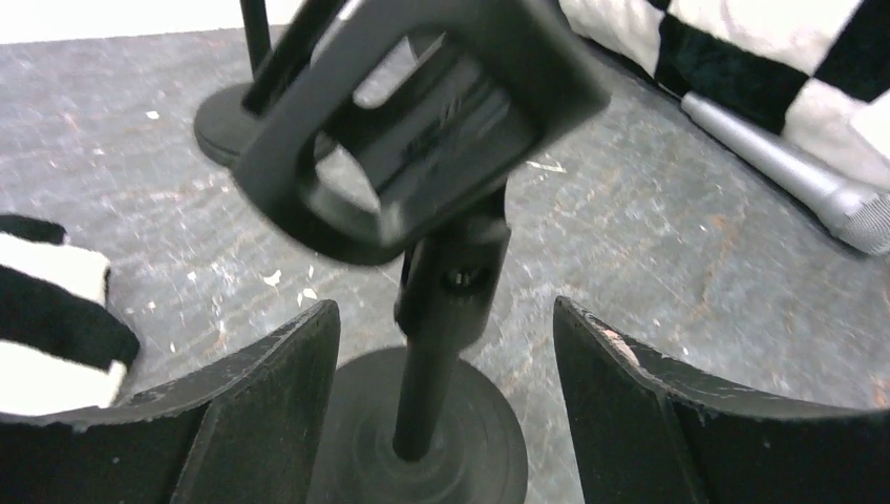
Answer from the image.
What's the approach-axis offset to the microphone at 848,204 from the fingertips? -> Close to 183 millimeters.
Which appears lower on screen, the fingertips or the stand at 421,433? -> The stand at 421,433 is lower in the image.
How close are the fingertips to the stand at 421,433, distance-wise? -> 56 millimeters from the fingertips.
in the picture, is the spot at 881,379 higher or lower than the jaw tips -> The spot at 881,379 is lower in the picture.
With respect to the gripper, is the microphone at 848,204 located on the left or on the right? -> Right, judging by the image.
